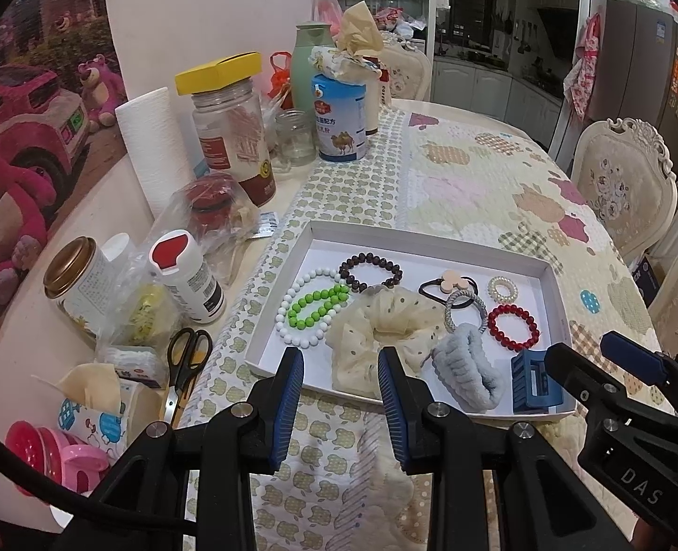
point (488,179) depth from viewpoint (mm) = 505
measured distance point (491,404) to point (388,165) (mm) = 461
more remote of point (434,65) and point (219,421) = point (434,65)
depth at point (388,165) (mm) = 532
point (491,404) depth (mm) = 208
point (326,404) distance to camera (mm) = 257
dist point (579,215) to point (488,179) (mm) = 220
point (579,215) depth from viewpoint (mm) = 436
